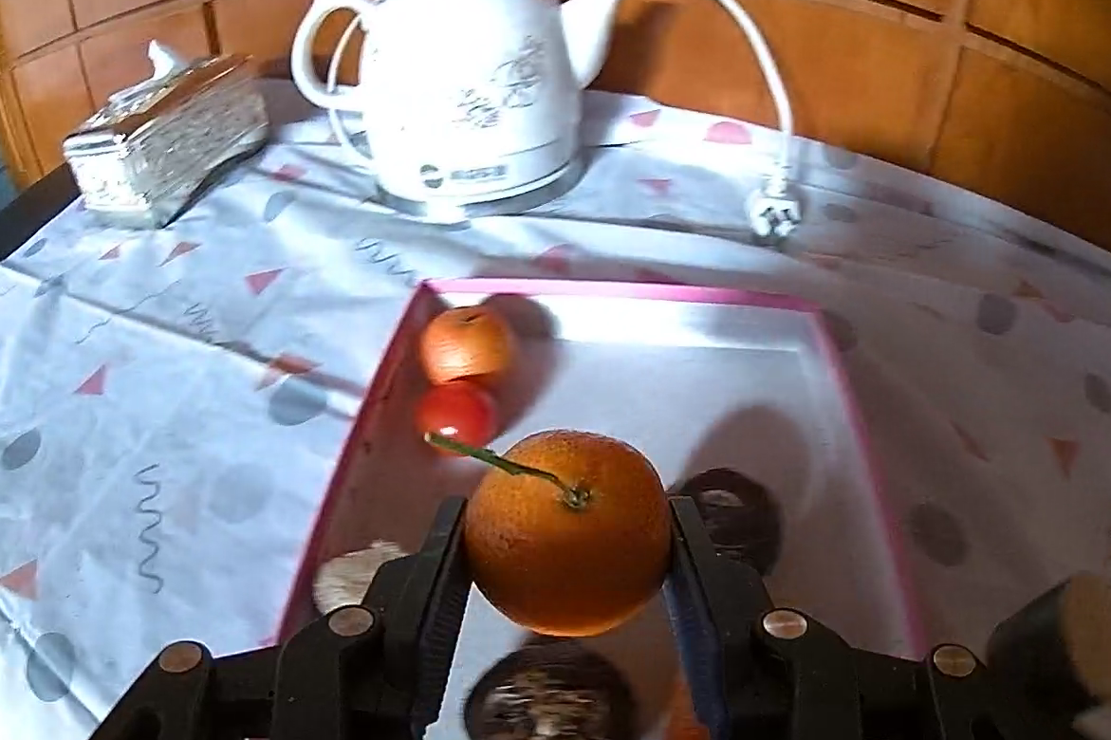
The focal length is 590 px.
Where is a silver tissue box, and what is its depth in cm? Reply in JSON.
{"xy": [155, 142], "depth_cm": 35.5}
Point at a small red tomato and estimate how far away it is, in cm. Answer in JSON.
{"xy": [455, 408], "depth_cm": 21.4}
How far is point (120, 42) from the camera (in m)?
0.56
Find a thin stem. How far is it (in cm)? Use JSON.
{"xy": [577, 498], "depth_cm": 9.9}
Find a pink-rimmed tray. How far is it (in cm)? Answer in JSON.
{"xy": [703, 378], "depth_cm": 25.7}
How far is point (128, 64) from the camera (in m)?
0.58
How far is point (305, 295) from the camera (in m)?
0.31
